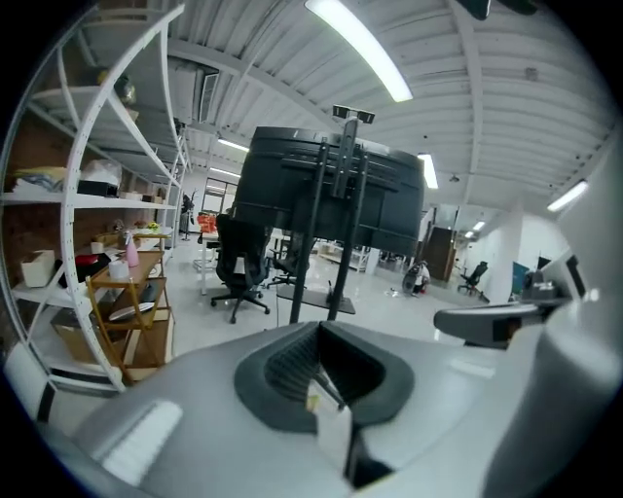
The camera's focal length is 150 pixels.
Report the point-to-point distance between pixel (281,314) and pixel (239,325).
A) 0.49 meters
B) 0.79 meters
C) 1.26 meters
A)
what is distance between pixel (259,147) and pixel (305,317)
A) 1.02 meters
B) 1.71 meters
B)
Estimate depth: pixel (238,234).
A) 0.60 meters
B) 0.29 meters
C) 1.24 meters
C)
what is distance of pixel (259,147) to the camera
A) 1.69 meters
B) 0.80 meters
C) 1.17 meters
B)
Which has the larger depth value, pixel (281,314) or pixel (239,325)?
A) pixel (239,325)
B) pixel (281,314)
B)
